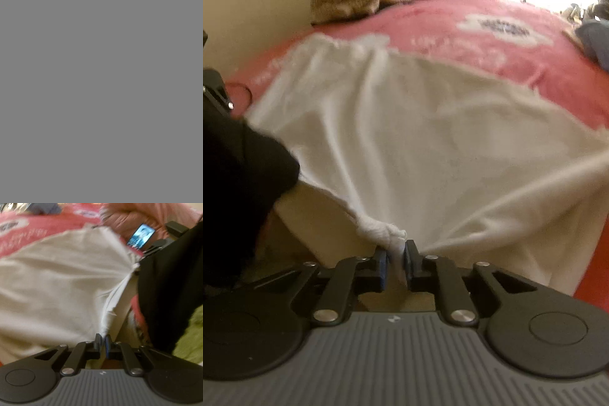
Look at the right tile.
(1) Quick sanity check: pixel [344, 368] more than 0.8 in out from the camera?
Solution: Yes
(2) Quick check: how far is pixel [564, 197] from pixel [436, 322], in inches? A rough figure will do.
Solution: ~6 in
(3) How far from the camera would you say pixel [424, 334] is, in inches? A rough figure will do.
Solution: ~2 in
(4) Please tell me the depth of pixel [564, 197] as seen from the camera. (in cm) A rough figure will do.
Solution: ~14 cm
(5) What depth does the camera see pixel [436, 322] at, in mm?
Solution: ~60 mm
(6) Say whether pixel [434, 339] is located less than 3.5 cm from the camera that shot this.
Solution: No
